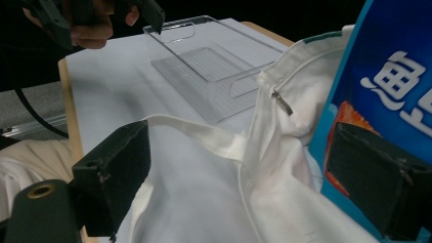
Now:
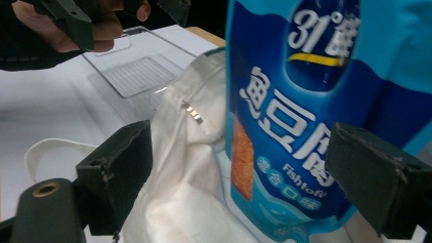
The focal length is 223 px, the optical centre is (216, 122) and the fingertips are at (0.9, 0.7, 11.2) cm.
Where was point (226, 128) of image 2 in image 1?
[318, 122]
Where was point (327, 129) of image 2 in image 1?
out of view
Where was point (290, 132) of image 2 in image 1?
out of view
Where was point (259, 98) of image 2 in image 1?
[401, 87]
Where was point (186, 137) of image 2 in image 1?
[280, 128]
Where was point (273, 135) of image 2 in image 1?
[425, 129]
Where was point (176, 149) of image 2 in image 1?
[274, 138]
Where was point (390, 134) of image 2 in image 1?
out of view
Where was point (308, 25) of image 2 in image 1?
out of view
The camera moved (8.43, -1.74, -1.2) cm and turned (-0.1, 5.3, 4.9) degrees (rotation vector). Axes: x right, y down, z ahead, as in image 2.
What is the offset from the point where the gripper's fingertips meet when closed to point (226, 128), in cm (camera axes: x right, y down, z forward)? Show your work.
Match in image 1: (318, 122)
Lens distortion: small
Without the rotation = (318, 122) rotated by (0.1, -5.3, -4.9) degrees = (294, 114)
Shift in x = 294 - 226 = 68 px
Pixels from centre = 294 - 216 = 78 px
Depth = (focal length × move right - pixels from centre × move ahead) / shift = (223 × 8.43 - 78 × (-1.2)) / 68 = (1879.89 - (-93.6)) / 68 = 1973.49 / 68 = 29.0 cm
Right of the camera = (x - centre x) × depth / focal length = (226 - 216) × 29.0 / 223 = 1.3 cm
Down from the camera = (y - centre y) × depth / focal length = (128 - 122) × 29.0 / 223 = 0.8 cm
From the fingertips = (right, down, depth) - fingertips = (1.3, 0.8, 29.0) - (0.9, 0.7, 11.2) = (0.4, 0.1, 17.8) cm
If I closed now, would that point be between the fingertips? no
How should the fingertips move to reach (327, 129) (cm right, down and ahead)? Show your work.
Match in image 1: out of view, so can't triangulate
Estimated depth ≈ 14.6 cm
Right of the camera = (x - centre x) × depth / focal length = (327 - 216) × 14.6 / 223 = 7.3 cm
Down from the camera = (y - centre y) × depth / focal length = (129 - 122) × 14.6 / 223 = 0.5 cm
From the fingertips = (right, down, depth) - fingertips = (7.3, 0.5, 14.6) - (0.9, 0.7, 11.2) = (6.4, -0.2, 3.4) cm
If I closed now, would that point be between the fingertips? no
